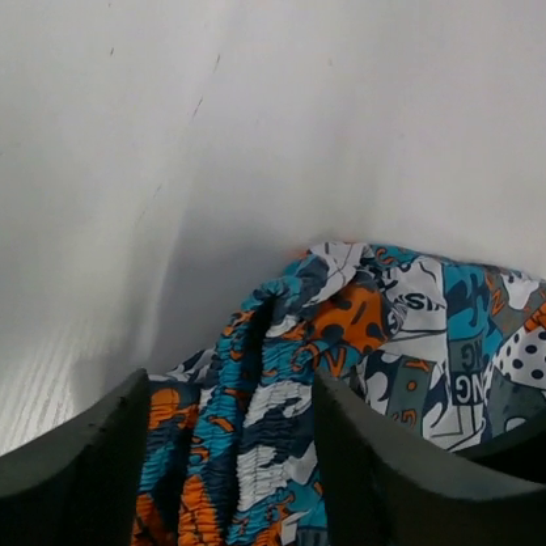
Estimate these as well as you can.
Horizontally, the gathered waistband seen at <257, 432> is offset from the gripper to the right.
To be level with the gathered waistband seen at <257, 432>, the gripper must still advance 0.006 m.
